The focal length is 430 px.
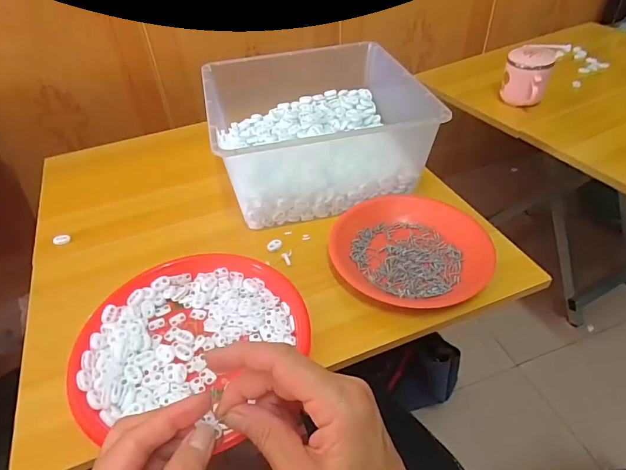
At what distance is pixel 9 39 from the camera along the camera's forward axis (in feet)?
2.540

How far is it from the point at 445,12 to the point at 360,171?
0.676 metres

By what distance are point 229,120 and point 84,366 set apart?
447mm

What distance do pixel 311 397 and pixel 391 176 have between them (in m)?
0.419

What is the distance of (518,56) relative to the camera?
2.516 feet

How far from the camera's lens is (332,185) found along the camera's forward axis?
0.596 metres

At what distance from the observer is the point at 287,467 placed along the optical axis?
0.222 meters

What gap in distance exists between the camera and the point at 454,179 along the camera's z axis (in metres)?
1.566

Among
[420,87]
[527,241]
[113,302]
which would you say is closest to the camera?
[113,302]

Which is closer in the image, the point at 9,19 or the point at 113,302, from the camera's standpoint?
the point at 113,302

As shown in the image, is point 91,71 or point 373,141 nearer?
point 373,141

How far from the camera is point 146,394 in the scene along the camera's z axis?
0.412 meters

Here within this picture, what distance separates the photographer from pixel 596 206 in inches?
42.28

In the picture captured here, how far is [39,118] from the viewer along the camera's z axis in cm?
87.9

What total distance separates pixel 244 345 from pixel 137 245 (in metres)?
0.439

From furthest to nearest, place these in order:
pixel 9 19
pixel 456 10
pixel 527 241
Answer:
1. pixel 527 241
2. pixel 456 10
3. pixel 9 19

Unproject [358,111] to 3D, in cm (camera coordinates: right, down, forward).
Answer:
(7.5, -20.4, 70.8)

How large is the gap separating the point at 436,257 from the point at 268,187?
244 millimetres

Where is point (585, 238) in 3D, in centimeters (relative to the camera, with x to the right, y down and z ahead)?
(67.2, 0.8, 107.5)

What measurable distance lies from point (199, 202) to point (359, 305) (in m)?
0.319

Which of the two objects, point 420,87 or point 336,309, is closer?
point 336,309

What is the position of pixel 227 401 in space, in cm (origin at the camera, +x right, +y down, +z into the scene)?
(-5.1, 9.8, 25.1)

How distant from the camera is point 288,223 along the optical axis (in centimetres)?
60.3
